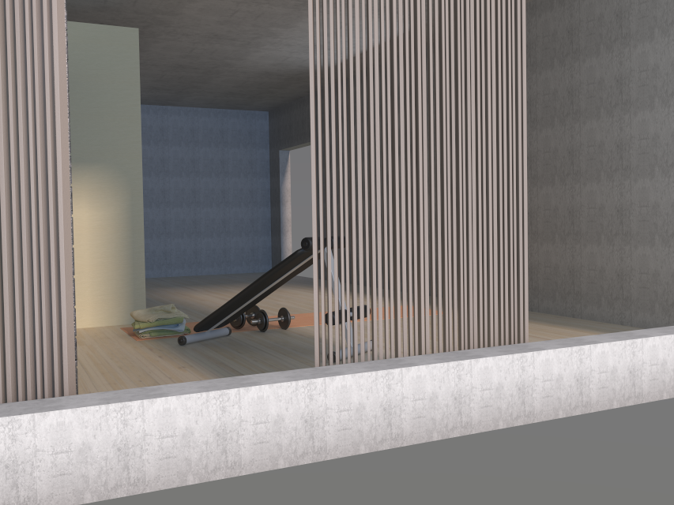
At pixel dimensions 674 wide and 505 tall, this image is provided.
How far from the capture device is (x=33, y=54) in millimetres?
2340

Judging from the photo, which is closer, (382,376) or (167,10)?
(382,376)

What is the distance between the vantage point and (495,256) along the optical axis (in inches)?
126

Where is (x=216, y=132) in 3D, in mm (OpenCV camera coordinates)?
(-2001, -1993, 11615)

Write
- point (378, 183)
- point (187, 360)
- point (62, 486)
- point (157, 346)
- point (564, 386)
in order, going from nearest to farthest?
point (62, 486)
point (378, 183)
point (564, 386)
point (187, 360)
point (157, 346)

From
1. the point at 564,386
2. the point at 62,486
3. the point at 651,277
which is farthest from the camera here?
the point at 651,277

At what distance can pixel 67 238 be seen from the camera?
2402 mm

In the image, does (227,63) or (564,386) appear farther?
(227,63)

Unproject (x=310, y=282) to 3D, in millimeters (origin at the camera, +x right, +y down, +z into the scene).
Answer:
(-369, 418, 9890)

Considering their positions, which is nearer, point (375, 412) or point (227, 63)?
point (375, 412)

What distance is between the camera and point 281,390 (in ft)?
8.29

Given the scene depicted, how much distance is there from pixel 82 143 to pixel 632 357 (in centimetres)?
445

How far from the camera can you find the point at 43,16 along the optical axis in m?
2.33

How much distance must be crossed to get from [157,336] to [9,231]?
2981 mm

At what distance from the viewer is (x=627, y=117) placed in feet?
17.5

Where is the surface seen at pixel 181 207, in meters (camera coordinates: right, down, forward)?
(-2.54, -0.74, 11.39)

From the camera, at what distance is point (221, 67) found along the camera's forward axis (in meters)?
8.56

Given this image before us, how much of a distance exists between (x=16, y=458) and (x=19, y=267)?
616mm

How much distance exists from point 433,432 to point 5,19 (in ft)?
7.15

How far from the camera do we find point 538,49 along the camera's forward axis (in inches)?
243

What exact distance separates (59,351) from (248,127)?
9.79 m

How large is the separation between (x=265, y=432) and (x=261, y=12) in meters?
4.80

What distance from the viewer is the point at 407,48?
9.72 ft
